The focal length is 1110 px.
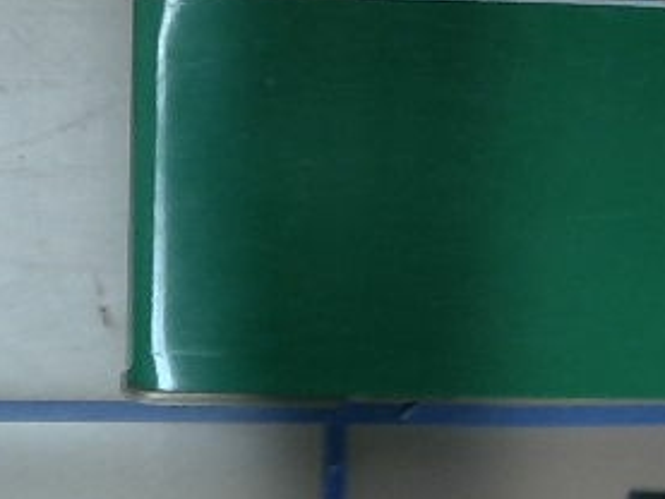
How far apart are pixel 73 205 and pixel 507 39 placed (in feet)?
0.633

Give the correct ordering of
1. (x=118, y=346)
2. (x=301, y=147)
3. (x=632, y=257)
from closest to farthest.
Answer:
(x=301, y=147), (x=632, y=257), (x=118, y=346)

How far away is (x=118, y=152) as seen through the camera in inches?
18.21

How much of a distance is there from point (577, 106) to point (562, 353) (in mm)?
92

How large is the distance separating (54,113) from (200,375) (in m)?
0.129

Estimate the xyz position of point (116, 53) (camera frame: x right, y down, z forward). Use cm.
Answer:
(-8.9, -8.1, 45.0)

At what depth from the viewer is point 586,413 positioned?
0.526 meters

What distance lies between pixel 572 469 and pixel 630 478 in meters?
0.027

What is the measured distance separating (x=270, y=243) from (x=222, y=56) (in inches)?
2.75

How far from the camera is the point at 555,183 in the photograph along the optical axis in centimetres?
41.4

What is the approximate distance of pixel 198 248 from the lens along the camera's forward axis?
0.400 metres

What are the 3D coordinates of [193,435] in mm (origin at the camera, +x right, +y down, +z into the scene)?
(-62, 83, 504)

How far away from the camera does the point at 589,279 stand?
0.426 m

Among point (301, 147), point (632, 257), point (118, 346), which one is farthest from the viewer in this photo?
point (118, 346)

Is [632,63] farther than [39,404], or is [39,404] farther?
[39,404]

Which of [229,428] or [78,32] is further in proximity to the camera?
[229,428]

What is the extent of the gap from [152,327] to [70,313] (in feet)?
0.288

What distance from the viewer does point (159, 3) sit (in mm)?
376

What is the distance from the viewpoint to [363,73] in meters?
0.393

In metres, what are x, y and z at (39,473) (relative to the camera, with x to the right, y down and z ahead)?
(-0.131, 0.100, 0.499)

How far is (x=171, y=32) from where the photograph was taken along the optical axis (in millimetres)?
378

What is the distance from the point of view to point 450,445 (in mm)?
522

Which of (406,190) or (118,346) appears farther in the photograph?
(118,346)
